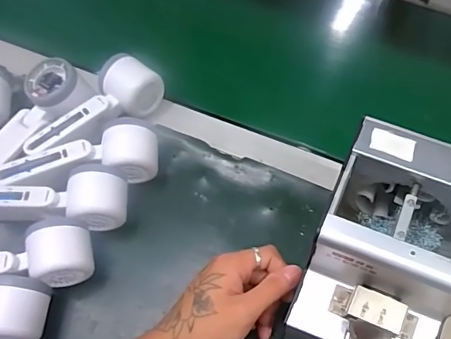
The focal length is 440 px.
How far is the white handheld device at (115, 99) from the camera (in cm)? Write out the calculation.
Edge pixels: (27, 155), (130, 55)
Physical size ≈ 16.1 cm
Apparent size = √((130 - 27)² + (155 - 55)²) = 144 px
Distance from the camera = focal length · physical size / apparent size = 440 · 16.1 / 144 = 49.2 cm
